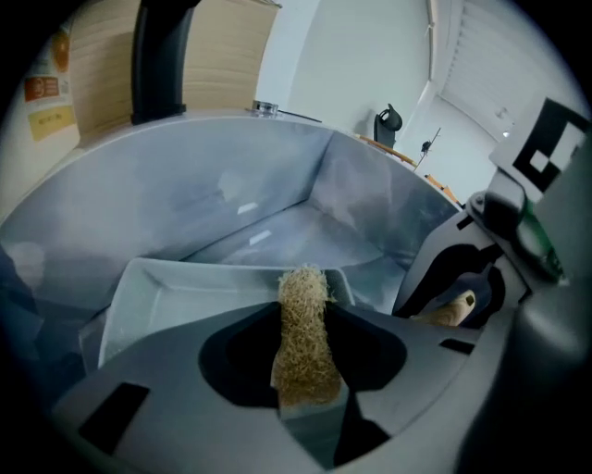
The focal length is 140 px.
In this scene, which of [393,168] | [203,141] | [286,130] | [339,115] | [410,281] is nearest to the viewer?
[203,141]

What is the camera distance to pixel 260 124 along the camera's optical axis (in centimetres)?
9.9

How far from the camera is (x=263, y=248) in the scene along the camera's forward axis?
0.557 ft

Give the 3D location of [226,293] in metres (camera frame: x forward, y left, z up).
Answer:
(0.120, 0.070, -0.056)

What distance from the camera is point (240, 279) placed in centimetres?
11.5

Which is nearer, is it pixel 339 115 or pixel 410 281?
pixel 410 281

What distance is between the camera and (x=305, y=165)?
186mm

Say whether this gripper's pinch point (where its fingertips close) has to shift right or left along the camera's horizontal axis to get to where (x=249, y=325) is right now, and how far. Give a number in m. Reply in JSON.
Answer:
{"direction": "left", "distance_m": 0.033}

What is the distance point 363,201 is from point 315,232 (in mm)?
88

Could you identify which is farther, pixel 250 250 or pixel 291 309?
pixel 250 250

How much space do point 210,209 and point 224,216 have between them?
2.0cm

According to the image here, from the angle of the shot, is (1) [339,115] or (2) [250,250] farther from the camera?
(1) [339,115]

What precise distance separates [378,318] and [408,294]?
0.06 m

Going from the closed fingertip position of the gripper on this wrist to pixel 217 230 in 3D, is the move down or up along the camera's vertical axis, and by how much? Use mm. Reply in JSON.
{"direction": "up", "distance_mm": 59}

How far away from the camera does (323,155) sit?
0.20 metres

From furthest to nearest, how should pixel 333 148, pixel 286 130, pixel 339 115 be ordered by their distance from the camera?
pixel 339 115 > pixel 333 148 > pixel 286 130

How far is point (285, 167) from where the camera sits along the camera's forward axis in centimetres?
16.0

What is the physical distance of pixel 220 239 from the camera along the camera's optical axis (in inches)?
6.34

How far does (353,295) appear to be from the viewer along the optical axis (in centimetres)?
15.2

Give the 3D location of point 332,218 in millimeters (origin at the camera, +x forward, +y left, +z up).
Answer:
(244, -60, 32)

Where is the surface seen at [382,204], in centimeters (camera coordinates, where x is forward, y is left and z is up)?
(17.9, -11.9, 4.5)

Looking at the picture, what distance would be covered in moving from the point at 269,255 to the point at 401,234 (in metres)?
0.19

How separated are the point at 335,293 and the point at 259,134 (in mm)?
163

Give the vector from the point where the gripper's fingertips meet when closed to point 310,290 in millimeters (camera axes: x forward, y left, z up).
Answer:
(-14, 0, 14)

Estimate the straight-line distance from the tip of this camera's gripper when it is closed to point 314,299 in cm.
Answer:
2.0

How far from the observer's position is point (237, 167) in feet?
0.37

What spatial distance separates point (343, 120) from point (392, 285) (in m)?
1.01
